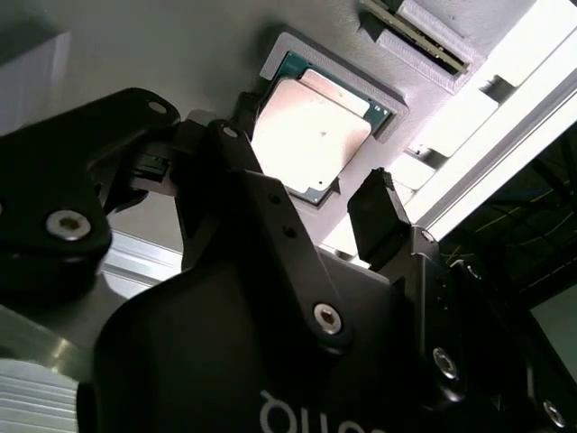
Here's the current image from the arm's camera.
Point to the cpu, then give the depth in inches. [311, 126], 5.5 inches
Range to the spot at pixel [478, 33], in inches? 5.2 inches
How far are the memory stick at [415, 31] and the spot at pixel [482, 206] from each other, in inches? 50.5 inches
